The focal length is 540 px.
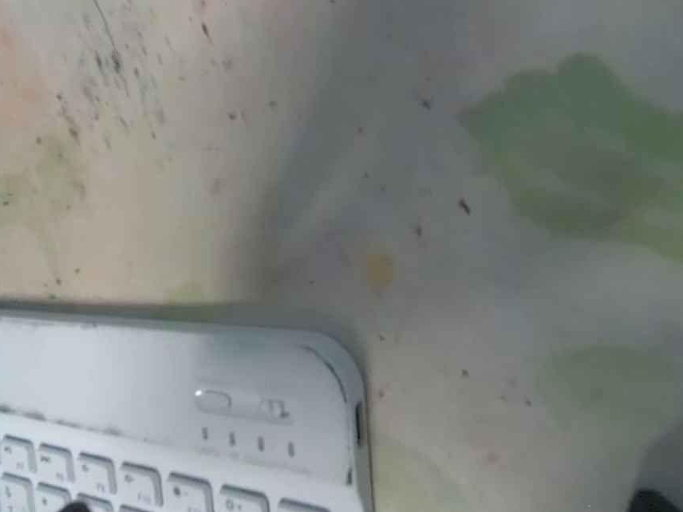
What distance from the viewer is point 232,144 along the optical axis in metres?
0.125

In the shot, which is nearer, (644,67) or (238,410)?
(644,67)

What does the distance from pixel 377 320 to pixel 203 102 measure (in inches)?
2.49

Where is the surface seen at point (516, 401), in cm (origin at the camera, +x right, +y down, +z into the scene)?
(3.4, 2.6, 10.5)

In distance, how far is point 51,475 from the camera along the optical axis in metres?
0.175

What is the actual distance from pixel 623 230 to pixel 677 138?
1.6 centimetres

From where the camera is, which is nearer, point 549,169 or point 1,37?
point 549,169

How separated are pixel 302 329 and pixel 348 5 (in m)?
0.067

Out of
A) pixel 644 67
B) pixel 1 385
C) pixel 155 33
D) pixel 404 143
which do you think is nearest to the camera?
pixel 644 67

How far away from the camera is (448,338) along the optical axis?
109 mm

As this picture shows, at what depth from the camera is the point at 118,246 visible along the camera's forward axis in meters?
0.148

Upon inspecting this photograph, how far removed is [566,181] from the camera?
0.308ft

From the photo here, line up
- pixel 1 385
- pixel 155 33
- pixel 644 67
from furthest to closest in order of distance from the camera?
1. pixel 1 385
2. pixel 155 33
3. pixel 644 67

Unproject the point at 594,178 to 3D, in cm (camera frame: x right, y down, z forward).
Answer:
(4.4, -1.3, 9.2)

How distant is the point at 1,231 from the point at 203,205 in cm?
8.4

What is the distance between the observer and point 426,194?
0.106 metres

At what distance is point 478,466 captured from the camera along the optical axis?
11.1 centimetres

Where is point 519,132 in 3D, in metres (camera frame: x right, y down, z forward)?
(0.032, -0.021, 0.096)

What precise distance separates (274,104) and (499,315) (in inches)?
2.48

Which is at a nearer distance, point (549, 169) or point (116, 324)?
point (549, 169)

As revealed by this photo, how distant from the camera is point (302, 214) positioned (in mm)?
120

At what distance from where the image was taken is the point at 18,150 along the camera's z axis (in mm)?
161

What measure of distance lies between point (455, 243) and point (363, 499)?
0.189 ft
